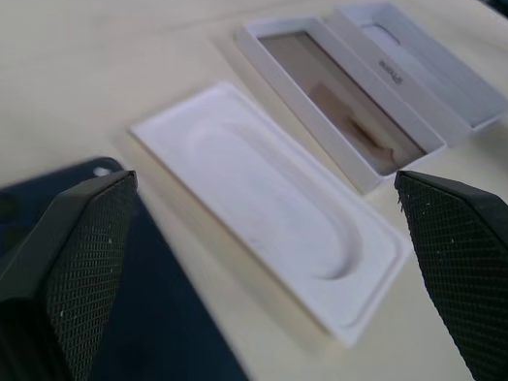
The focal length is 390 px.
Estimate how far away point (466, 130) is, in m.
0.328
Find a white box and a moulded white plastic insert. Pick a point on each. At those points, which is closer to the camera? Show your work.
White box: pixel (359, 163), depth ≈ 27.0 cm
Moulded white plastic insert: pixel (336, 254), depth ≈ 23.2 cm
Comparison: 23.2 < 27.0
Closer to the camera: moulded white plastic insert
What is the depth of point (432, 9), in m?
0.523
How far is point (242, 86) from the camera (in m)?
0.305
